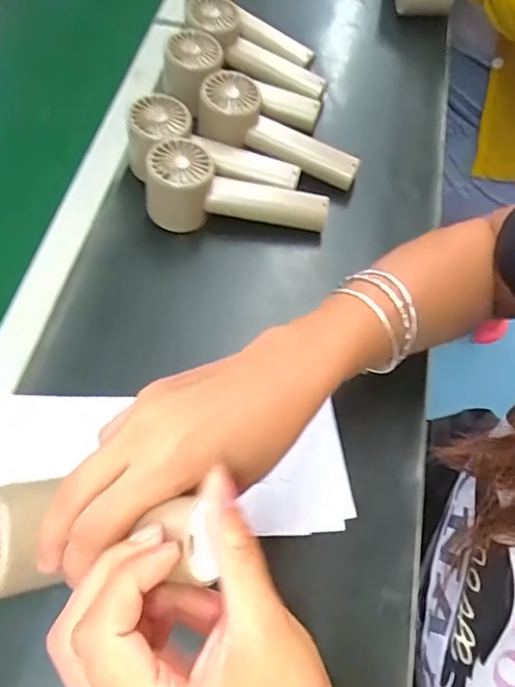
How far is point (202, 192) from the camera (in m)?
0.431
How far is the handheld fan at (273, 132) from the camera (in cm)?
48.7
